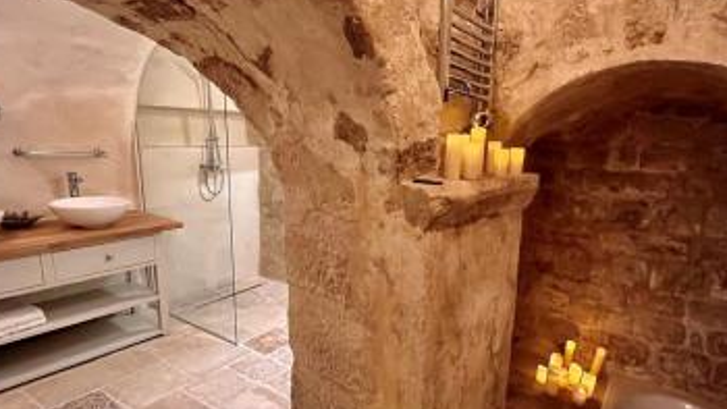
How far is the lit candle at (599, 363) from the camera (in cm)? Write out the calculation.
Edge pixels: (603, 347), (593, 375)
True span ≈ 15.8 cm
Span in the image = √((603 - 593)² + (375 - 347)²) = 30 px
Focal length ≈ 430 px
Depth = focal length × true span / span in the image = 430 × 15.8 / 30 = 226.5 cm
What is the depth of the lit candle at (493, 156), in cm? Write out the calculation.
Edge pixels: (496, 140), (492, 176)
True span ≈ 11.4 cm
Span in the image = √((496 - 492)² + (176 - 140)²) = 36 px
Depth = focal length × true span / span in the image = 430 × 11.4 / 36 = 136.2 cm
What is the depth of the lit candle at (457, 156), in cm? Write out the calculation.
Edge pixels: (458, 133), (451, 179)
True span ≈ 13.3 cm
Span in the image = √((458 - 451)² + (179 - 133)²) = 47 px
Depth = focal length × true span / span in the image = 430 × 13.3 / 47 = 121.7 cm
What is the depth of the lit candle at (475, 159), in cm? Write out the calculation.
Edge pixels: (475, 140), (472, 179)
True span ≈ 11.5 cm
Span in the image = √((475 - 472)² + (179 - 140)²) = 39 px
Depth = focal length × true span / span in the image = 430 × 11.5 / 39 = 126.8 cm
